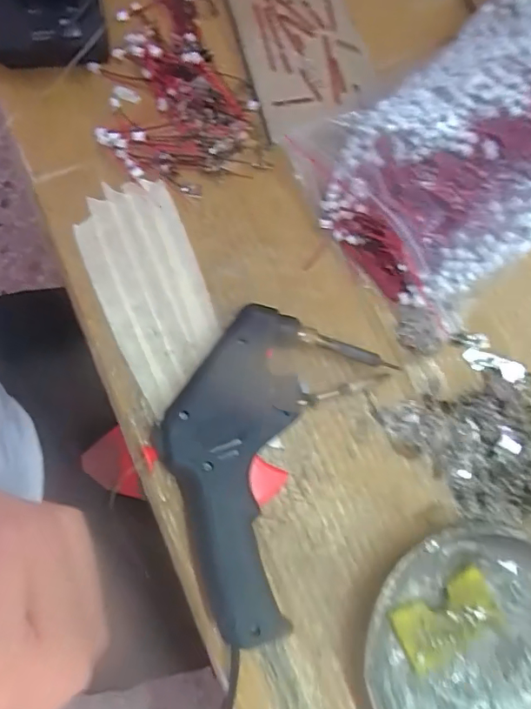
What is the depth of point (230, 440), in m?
0.292
